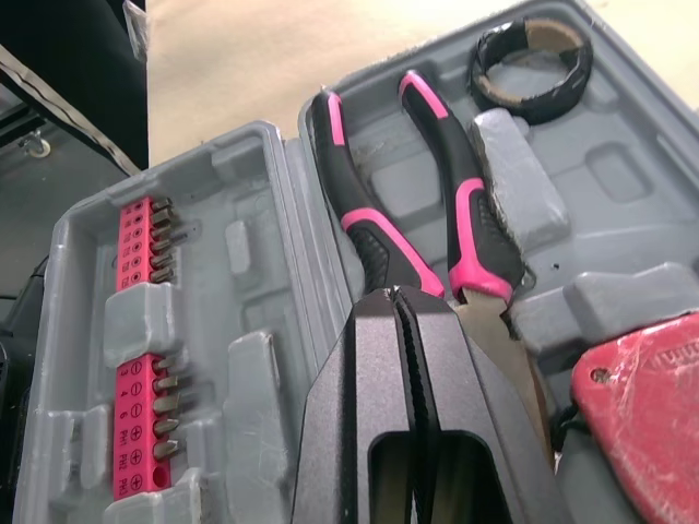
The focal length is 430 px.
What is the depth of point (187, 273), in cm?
18.4
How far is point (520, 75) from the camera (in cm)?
16.9
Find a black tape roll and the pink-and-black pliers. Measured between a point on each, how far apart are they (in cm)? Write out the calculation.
Black tape roll: pixel (549, 35), depth ≈ 16.6 cm
Pink-and-black pliers: pixel (486, 266), depth ≈ 13.0 cm
Offset across the image ≈ 9.7 cm
Depth offset = 16.6 − 13.0 = 3.6 cm
Straight-line distance = √(offset across the image² + depth offset²) = √(9.7² + 3.6²) = 10.3 cm
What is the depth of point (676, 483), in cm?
9.4
